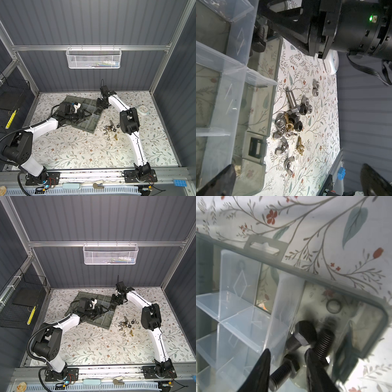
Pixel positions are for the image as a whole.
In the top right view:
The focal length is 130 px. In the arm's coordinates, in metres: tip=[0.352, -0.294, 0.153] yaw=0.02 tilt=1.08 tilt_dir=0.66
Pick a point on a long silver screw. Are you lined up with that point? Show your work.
Long silver screw: pixel (291, 100)
Going straight down, the gripper lands at: (211, 146)
Error right in the image ≈ 0.166 m
Error up in the image ≈ 0.069 m
Image right, in the arm's axes = (cos(yaw), sin(yaw)) = (cos(0.02), sin(0.02)) = (1.000, 0.020)
Image up, in the arm's axes = (-sin(yaw), cos(yaw)) = (-0.020, 1.000)
Move = error right × image right + error up × image up = 0.166 × (1.000, 0.020) + 0.069 × (-0.020, 1.000) = (0.165, 0.072) m
Target = tip + move = (0.352, -0.294) + (0.165, 0.072) = (0.517, -0.222) m
Distance to move = √(0.165² + 0.072²) = 0.180 m
Lined up (within 0.02 m)? 0.180 ≥ 0.02, so no
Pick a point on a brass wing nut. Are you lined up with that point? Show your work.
Brass wing nut: pixel (300, 145)
Going straight down, the gripper lands at: (211, 146)
Error right in the image ≈ 0.213 m
Error up in the image ≈ -0.042 m
Image right, in the arm's axes = (cos(yaw), sin(yaw)) = (cos(0.02), sin(0.02)) = (1.000, 0.020)
Image up, in the arm's axes = (-sin(yaw), cos(yaw)) = (-0.020, 1.000)
Move = error right × image right + error up × image up = 0.213 × (1.000, 0.020) + (-0.042) × (-0.020, 1.000) = (0.214, -0.038) m
Target = tip + move = (0.352, -0.294) + (0.214, -0.038) = (0.566, -0.332) m
Distance to move = √(0.214² + (-0.038)²) = 0.217 m
Lined up (within 0.02 m)? 0.217 ≥ 0.02, so no
